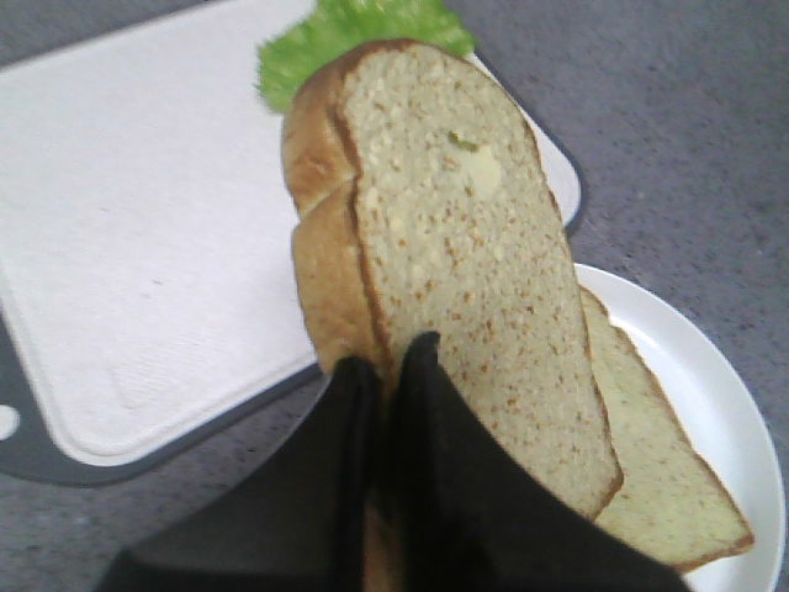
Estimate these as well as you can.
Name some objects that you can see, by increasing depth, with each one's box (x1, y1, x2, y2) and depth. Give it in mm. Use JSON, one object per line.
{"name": "white round plate", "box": [577, 265, 785, 592], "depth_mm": 285}
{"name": "white cutting board", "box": [0, 0, 314, 466], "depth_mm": 318}
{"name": "green lettuce leaf", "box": [259, 0, 475, 112], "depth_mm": 375}

